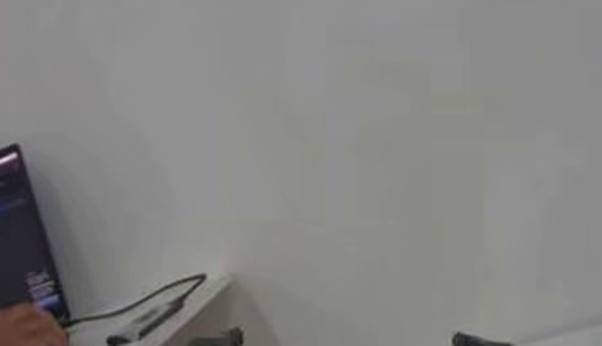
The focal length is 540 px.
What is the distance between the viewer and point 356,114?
2.148ft

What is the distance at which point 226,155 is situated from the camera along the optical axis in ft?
2.286

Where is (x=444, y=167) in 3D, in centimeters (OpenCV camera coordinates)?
(17.2, -0.6, 63.8)

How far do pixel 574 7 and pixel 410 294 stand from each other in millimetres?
378

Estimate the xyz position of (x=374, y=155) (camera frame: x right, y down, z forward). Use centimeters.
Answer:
(8.9, -2.0, 65.6)

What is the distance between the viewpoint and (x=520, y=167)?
2.031 ft

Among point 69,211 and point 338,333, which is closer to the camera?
point 338,333

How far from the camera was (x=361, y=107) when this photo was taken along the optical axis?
0.652 metres

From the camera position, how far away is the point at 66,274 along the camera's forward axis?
2.527ft

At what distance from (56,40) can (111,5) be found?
0.295 ft

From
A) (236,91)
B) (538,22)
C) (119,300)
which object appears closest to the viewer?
(538,22)

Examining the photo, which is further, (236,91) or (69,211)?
(69,211)

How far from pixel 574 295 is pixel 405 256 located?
0.676 ft

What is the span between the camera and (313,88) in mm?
662

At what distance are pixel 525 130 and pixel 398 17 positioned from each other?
0.196 metres

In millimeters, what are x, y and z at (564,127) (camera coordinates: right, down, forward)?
(301, -51, 604)

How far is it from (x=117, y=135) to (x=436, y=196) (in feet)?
1.375

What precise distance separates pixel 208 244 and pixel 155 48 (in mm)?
257

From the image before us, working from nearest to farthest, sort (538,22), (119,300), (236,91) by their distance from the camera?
(538,22) < (236,91) < (119,300)

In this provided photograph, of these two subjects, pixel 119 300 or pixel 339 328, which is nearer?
pixel 339 328

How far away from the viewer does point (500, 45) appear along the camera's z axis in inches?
24.01

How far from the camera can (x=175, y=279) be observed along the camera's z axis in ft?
2.409

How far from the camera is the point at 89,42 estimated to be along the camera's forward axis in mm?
719
